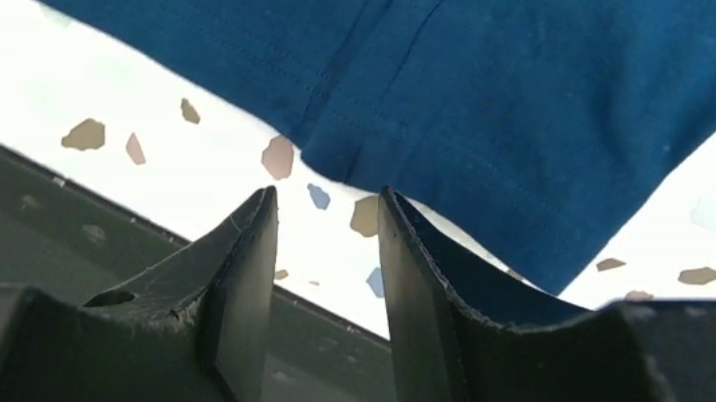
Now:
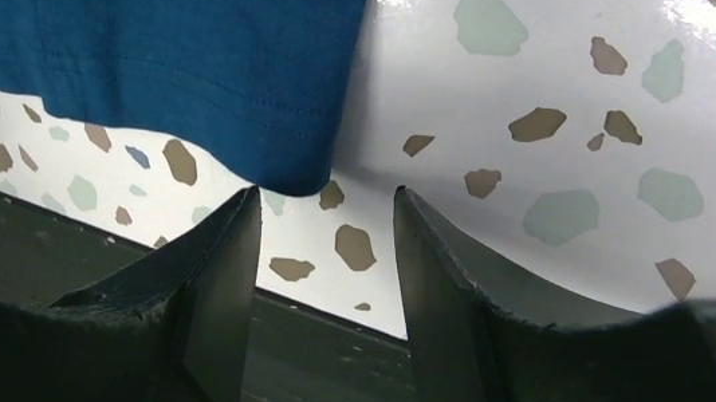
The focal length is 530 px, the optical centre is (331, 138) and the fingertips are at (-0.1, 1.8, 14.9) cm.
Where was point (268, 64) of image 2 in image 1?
[583, 192]
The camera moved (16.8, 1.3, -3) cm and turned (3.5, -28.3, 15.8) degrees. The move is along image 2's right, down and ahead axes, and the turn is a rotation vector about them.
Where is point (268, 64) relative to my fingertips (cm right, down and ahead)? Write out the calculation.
Match in image 1: (583, 192)
Lens distortion: small
Corrected for the turn = (583, 192) rotated by (-3.5, 28.3, -15.8) degrees = (1069, 104)
Shift in x = 1069 - 268 = 801 px
Pixels from centre = 1069 - 331 = 738 px
Depth = (focal length × move right - pixels from centre × move ahead) / shift = (530 × 16.8 - 738 × (-3)) / 801 = (8904 - (-2214)) / 801 = 11118 / 801 = 13.9 cm
Right of the camera = (x - centre x) × depth / focal length = (268 - 331) × 13.9 / 530 = -1.7 cm
Down from the camera = (y - centre y) × depth / focal length = (64 - 138) × 13.9 / 530 = -1.9 cm
Offset = (right, down, depth) - fingertips = (-1.7, -1.9, 13.9) - (-0.1, 1.8, 14.9) = (-1.6, -3.7, -1.0) cm
Would the fingertips close on that exact spot? no
